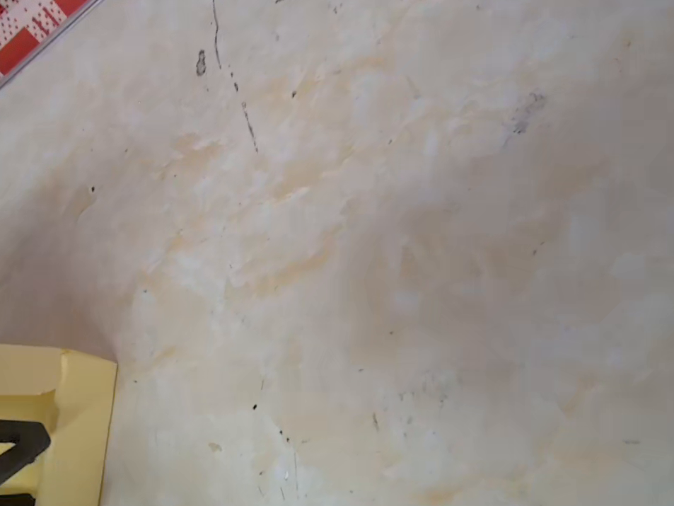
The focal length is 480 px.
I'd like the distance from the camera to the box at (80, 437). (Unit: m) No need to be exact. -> 0.27
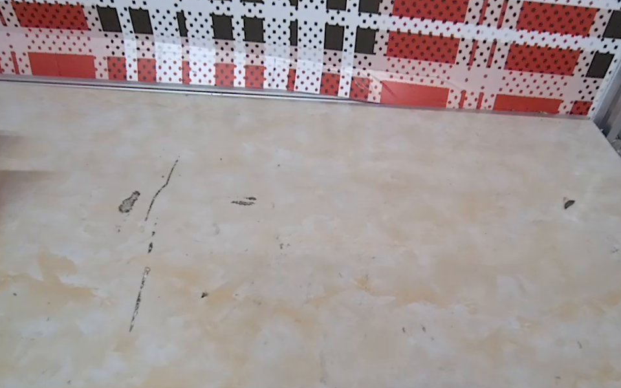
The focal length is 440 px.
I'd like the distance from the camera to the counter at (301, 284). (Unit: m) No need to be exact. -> 0.25
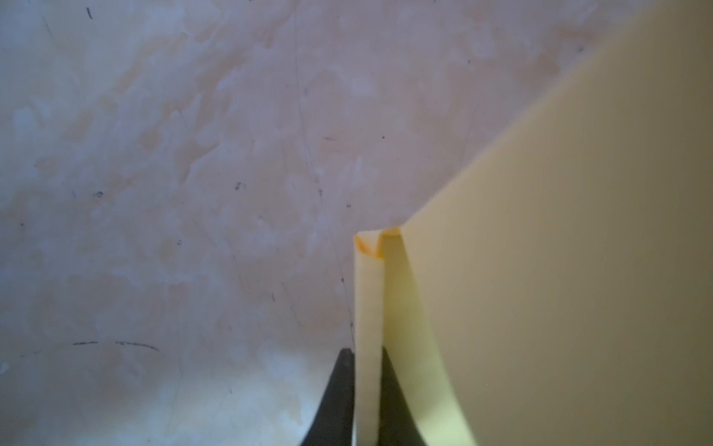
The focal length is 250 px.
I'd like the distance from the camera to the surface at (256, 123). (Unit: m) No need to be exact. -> 0.13
